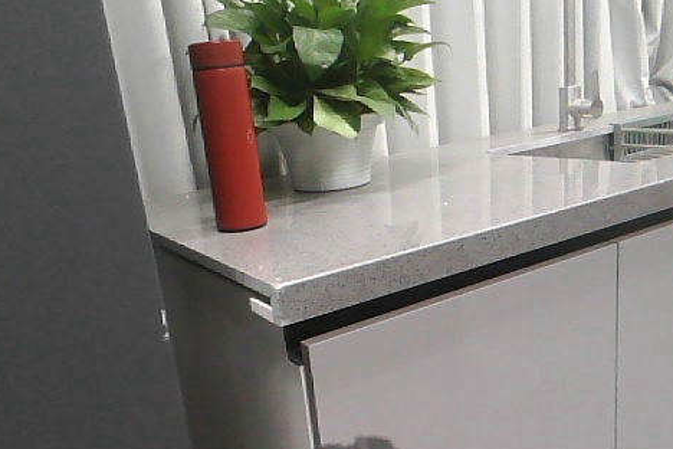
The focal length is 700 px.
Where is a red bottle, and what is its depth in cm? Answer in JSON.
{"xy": [227, 137], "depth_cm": 84.9}
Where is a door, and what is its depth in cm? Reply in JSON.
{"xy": [20, 325], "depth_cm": 52.9}
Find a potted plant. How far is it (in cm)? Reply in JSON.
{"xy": [322, 65], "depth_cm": 94.3}
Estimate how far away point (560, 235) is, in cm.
84.7
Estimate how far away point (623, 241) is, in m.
0.923
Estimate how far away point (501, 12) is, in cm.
156.6
